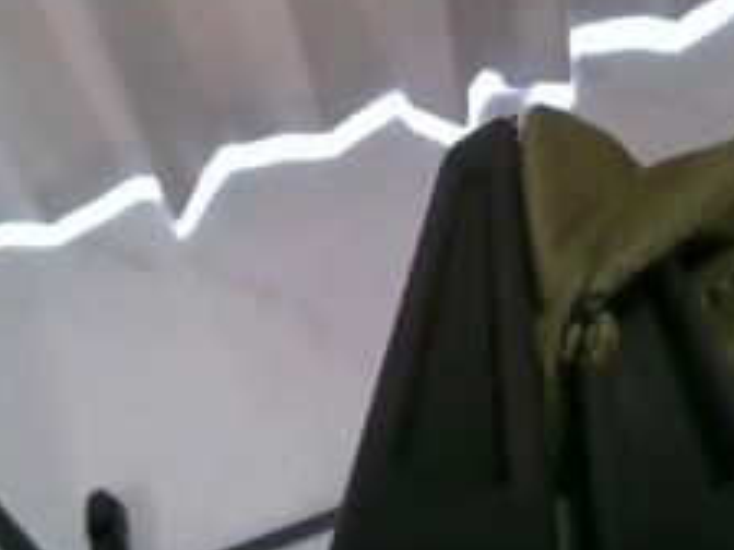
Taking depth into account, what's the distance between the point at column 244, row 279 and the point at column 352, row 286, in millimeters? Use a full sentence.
The straight-line distance between the point at column 244, row 279 and the point at column 352, row 286 is 152 millimeters.

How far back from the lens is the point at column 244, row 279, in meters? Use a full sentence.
The point at column 244, row 279 sits 1.430 meters from the camera.

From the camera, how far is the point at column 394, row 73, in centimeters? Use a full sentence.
In this image, the depth of the point at column 394, row 73 is roughly 152.4 centimeters.

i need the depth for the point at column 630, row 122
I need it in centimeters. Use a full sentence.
The depth of the point at column 630, row 122 is 147.6 centimeters.

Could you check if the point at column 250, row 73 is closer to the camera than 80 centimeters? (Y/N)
N

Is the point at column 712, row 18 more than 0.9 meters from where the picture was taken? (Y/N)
Y

